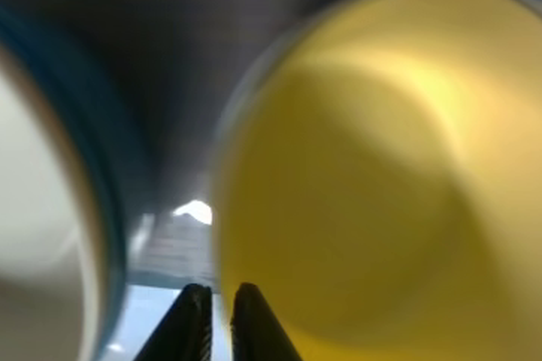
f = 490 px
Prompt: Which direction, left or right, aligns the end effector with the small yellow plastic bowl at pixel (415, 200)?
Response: Should be right.

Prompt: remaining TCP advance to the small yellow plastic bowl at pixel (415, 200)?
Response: 7.7 cm from the fingertips.

